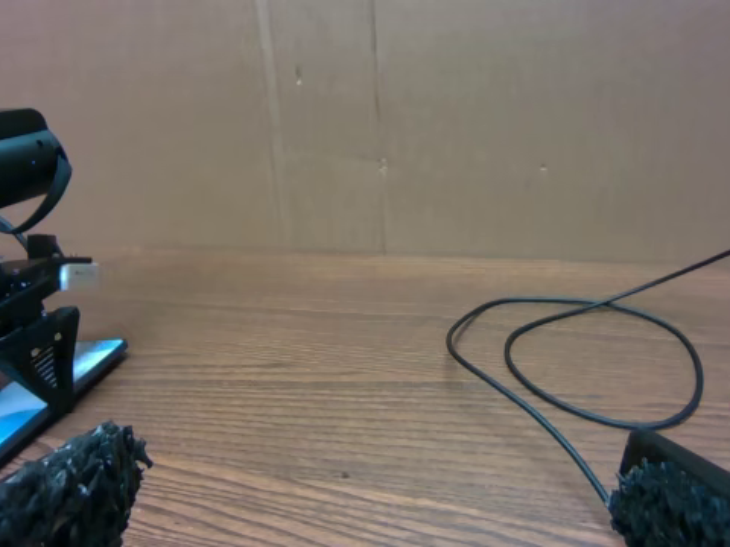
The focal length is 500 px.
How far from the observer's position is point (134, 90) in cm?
67.4

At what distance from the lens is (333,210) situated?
661mm

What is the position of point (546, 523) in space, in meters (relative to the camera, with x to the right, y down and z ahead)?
(0.106, 0.145, 0.282)

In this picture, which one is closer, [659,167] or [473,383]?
[473,383]

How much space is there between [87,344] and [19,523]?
1.559 ft

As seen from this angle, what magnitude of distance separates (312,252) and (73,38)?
0.429 meters

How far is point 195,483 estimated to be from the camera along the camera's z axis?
1.087ft

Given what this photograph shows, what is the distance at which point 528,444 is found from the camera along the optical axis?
0.336 meters

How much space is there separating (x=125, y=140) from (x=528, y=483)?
68.0 cm

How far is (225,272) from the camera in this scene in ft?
2.124

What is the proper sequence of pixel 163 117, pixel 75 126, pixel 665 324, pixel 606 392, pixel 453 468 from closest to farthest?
pixel 453 468
pixel 606 392
pixel 665 324
pixel 163 117
pixel 75 126

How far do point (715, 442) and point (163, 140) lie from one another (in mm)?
702

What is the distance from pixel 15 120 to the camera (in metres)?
0.363

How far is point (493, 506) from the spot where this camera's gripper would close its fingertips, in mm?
239

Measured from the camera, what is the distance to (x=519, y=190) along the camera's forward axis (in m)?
0.582

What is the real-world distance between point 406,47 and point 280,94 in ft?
0.554

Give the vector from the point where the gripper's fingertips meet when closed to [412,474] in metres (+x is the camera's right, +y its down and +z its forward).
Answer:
(0.028, 0.098, 0.228)

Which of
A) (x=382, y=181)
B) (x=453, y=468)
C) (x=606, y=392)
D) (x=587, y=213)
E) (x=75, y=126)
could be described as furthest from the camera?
(x=75, y=126)

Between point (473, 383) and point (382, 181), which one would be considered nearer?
point (473, 383)

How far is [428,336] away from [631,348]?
18.1 centimetres

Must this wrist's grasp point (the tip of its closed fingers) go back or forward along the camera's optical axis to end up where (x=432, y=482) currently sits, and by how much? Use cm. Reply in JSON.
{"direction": "forward", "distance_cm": 22.1}

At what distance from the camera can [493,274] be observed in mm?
580

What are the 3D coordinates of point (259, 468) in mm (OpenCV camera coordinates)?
(-72, 133, 339)

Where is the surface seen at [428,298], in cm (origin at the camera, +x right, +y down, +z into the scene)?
(6.9, 2.7, 53.8)

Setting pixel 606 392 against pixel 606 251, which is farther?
pixel 606 251

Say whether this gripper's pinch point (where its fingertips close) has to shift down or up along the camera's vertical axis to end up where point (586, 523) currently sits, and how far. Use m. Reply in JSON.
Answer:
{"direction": "down", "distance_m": 0.110}

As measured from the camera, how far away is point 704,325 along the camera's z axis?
0.448 m
